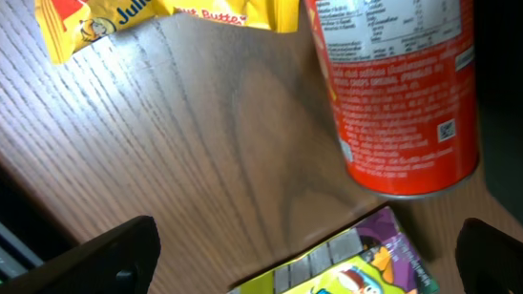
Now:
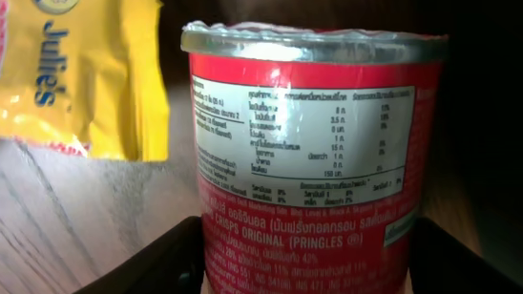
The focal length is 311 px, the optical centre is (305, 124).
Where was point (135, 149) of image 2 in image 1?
[273, 23]
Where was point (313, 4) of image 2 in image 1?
out of view
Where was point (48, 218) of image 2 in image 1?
[170, 86]
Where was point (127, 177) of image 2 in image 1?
[230, 60]
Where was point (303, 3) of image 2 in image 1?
out of view
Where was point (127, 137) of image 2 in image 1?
[270, 13]
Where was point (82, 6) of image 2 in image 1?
out of view
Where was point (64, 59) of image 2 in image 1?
out of view
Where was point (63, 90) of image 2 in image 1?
out of view
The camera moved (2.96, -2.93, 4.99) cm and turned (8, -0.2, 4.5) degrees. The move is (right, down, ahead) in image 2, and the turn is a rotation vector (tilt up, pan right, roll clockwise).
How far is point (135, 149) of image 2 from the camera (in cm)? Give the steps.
Same point in image 1: (273, 23)
Lens distortion: small
Corrected for the turn = (273, 23) rotated by (-8, 0.2, -4.5) degrees = (269, 72)
Shift in x = 269 - 135 = 134 px
Pixels from centre = 269 - 305 = -36 px
Depth = (focal length × move right - pixels from centre × move ahead) / shift = (311 × 2.96 - (-36) × 4.99) / 134 = (920.56 - (-179.64)) / 134 = 1100.2 / 134 = 8.2 cm
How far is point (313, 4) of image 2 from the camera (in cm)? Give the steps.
Same point in image 1: out of view, so can't triangulate
Depth ≈ 11.4 cm
